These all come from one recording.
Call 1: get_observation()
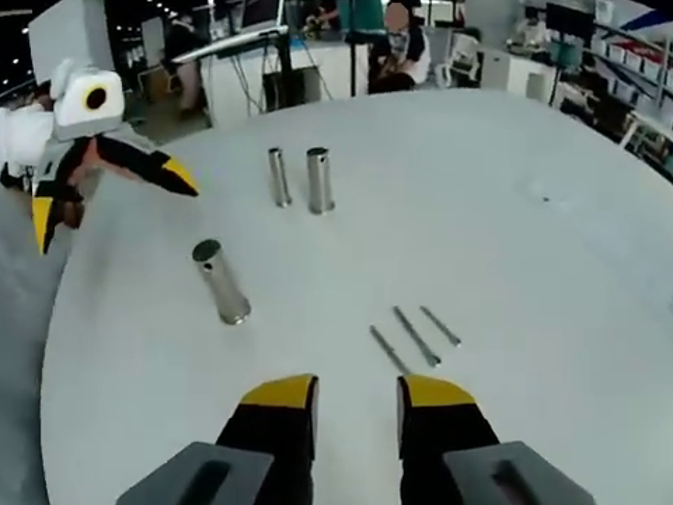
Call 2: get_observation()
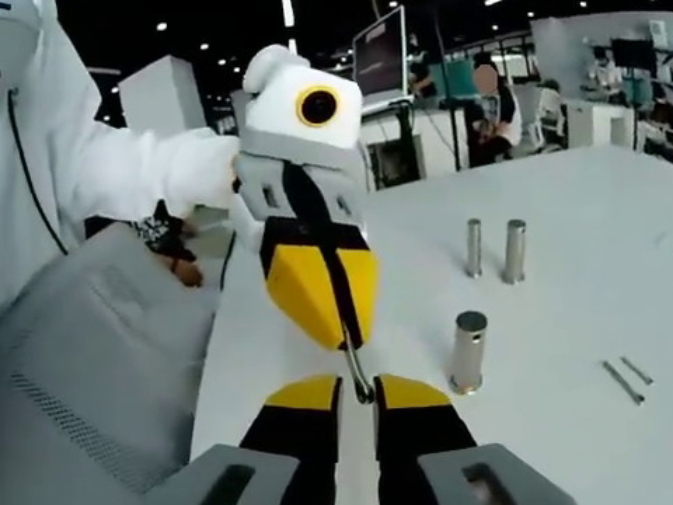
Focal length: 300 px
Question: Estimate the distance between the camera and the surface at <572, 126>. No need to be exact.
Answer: Approximately 2.20 m.

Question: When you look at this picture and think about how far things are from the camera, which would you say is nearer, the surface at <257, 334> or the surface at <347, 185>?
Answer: The surface at <347, 185>.

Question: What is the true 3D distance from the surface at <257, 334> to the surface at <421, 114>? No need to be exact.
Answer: Approximately 2.09 m.

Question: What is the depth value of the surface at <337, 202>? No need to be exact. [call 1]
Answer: Approximately 0.31 m.

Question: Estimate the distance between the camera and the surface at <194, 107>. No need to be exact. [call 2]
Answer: Approximately 4.04 m.

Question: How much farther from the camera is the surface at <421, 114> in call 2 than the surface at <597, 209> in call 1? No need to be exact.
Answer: 1.65 m.

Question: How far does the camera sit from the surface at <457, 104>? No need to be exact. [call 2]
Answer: Approximately 1.59 m.

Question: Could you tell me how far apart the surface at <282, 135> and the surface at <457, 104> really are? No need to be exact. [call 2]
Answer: Approximately 1.83 m.

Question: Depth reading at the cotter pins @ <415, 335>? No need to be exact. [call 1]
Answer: Approximately 0.19 m.

